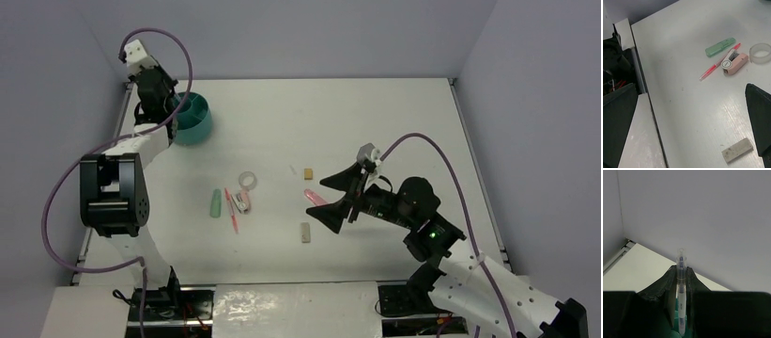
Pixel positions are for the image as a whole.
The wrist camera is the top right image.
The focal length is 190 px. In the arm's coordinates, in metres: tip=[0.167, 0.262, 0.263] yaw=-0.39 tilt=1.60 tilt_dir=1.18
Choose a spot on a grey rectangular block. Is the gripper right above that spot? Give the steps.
Grey rectangular block: at (737, 150)
Spot straight below the gripper: (736, 167)
Offset right in the picture ≈ 0.007 m
Offset up in the picture ≈ 0.023 m
Picture right, in the arm's axes = (cos(yaw), sin(yaw)) = (cos(-0.39), sin(-0.39)) = (0.925, -0.380)
Picture up, in the arm's axes = (-sin(yaw), cos(yaw)) = (0.380, 0.925)
Move = offset right × picture right + offset up × picture up = 0.007 × (0.925, -0.380) + 0.023 × (0.380, 0.925) = (0.015, 0.019) m
Goal = tip + move = (0.167, 0.262) + (0.015, 0.019) = (0.182, 0.281) m
Distance to move = √(0.015² + 0.019²) = 0.024 m
Lined up (within 0.02 m)? 0.024 ≥ 0.02, so no
